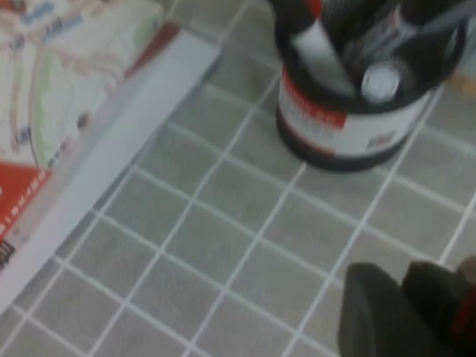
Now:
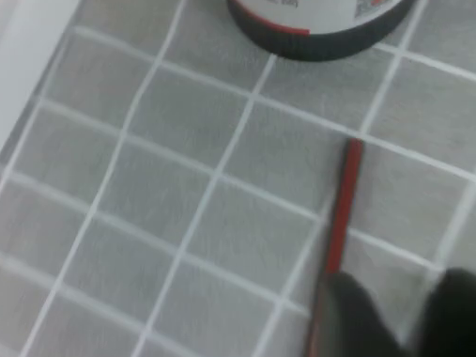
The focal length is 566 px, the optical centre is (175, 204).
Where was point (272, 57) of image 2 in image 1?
[304, 164]
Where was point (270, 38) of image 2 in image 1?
[307, 152]
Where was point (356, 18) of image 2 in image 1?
[367, 149]
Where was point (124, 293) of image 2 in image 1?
[178, 313]
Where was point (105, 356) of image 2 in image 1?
out of view
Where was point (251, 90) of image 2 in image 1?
[287, 183]
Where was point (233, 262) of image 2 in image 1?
[262, 301]
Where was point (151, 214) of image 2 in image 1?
[206, 259]
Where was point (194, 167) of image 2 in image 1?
[241, 230]
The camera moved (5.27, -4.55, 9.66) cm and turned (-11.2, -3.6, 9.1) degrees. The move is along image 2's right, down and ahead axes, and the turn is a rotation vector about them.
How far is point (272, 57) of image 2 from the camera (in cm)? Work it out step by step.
Match in image 1: (304, 164)
Lens distortion: small
With the camera's turn undone = (304, 164) rotated by (11.2, 3.6, -9.1) degrees = (330, 24)
Parallax in x = 330 - 272 = 58 px
Pixels from centre = 330 - 175 = 155 px
Depth = (focal length · move right - pixels from centre · move ahead) / parallax = (566 · 5.27 - 155 · 9.66) / 58 = (2982.82 - 1497.3) / 58 = 1485.52 / 58 = 25.6 cm
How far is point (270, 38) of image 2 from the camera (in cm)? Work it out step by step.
Match in image 1: (307, 152)
Lens distortion: small
With the camera's turn undone = (307, 152) rotated by (11.2, 3.6, -9.1) degrees = (332, 11)
Parallax in x = 332 - 270 = 62 px
Pixels from centre = 332 - 175 = 157 px
Depth = (focal length · move right - pixels from centre · move ahead) / parallax = (566 · 5.27 - 157 · 9.66) / 62 = (2982.82 - 1516.62) / 62 = 1466.2 / 62 = 23.6 cm
